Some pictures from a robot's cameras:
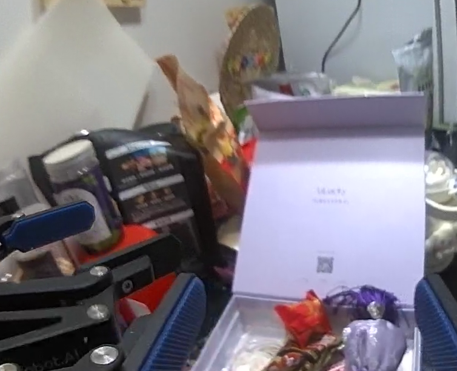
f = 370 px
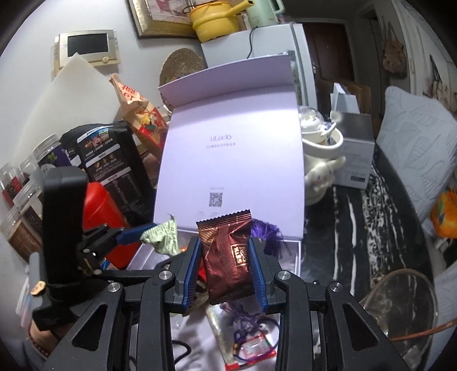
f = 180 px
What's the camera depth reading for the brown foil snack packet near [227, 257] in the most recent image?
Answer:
11.1 cm
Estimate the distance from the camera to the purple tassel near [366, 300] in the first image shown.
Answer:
34.3 cm
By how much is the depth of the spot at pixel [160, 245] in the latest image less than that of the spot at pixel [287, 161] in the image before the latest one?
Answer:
30.1 cm
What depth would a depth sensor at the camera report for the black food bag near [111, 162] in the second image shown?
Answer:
28.0 cm
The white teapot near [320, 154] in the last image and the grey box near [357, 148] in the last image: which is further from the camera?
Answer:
The grey box
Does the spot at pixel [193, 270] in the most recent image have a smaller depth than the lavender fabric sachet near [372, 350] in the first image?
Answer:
Yes
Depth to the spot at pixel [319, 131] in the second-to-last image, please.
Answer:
47.6 cm
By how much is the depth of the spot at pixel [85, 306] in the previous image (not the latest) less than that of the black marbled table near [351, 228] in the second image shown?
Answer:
11.9 cm
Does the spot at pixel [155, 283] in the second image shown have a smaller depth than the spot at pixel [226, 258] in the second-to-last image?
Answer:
Yes
